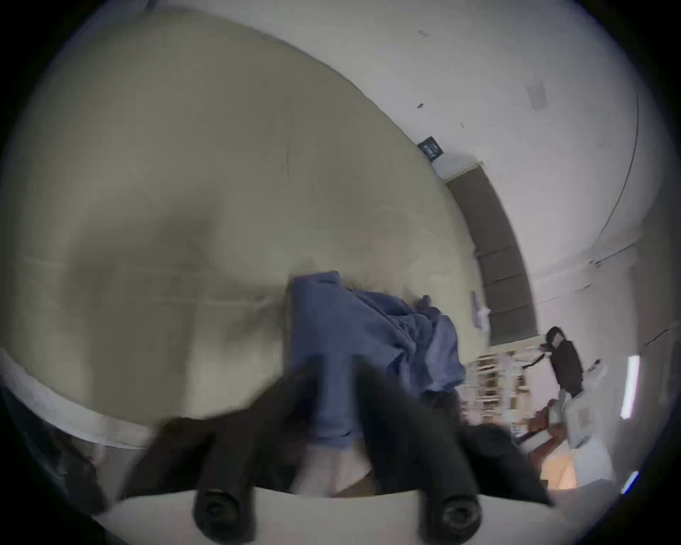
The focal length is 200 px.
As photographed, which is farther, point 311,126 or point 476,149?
point 476,149

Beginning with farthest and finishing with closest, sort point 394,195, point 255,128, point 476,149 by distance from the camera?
point 476,149
point 394,195
point 255,128

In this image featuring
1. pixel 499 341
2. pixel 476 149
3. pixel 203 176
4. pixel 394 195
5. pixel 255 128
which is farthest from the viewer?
pixel 476 149

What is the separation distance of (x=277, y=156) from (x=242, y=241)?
0.130 m

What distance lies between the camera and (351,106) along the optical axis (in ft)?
1.567

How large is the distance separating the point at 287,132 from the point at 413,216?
1.159ft

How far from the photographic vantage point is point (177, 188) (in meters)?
0.126

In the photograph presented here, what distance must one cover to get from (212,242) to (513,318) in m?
1.157

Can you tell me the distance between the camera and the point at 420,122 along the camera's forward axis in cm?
89.7

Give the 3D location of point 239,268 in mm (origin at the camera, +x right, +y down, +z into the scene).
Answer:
(-83, -4, 151)

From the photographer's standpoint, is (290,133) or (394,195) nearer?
(290,133)

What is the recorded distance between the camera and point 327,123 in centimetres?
33.1

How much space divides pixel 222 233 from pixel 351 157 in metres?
0.297

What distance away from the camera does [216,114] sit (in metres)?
0.164

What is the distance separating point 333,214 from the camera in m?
0.255

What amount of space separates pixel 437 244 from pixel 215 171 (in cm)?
57.5

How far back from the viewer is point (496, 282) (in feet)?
2.784

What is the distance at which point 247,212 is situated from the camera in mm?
170

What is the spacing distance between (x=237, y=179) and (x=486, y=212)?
4.215ft

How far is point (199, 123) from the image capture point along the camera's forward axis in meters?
0.147

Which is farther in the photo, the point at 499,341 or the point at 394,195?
the point at 499,341

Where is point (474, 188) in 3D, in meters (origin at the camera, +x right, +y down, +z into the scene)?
(0.869, -0.555, 1.052)

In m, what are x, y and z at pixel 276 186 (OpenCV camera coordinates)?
(-0.071, -0.095, 0.202)
